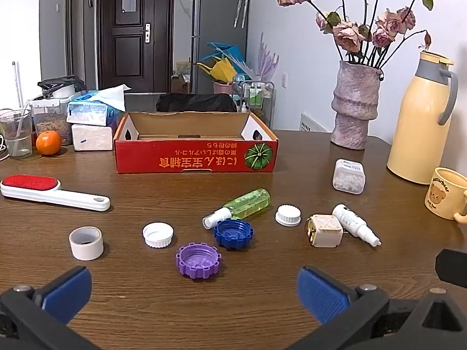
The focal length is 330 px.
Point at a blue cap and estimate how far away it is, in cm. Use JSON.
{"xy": [234, 233], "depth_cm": 46.0}
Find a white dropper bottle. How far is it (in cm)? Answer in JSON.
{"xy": [347, 218], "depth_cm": 48.5}
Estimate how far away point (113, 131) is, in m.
0.76
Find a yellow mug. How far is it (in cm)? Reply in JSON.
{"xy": [448, 196], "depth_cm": 50.8}
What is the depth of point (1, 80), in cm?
261.1
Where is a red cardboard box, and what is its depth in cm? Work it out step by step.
Position in the image: (181, 141)
Opposite edges: (114, 142), (278, 141)
Span in the image = sqrt((278 - 114)^2 + (142 - 141)^2) = 164 px
Real span ≈ 33.1 cm
Distance from the camera = focal length * real span / span in the image = 330 * 33.1 / 164 = 66.6 cm
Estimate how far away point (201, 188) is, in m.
0.61
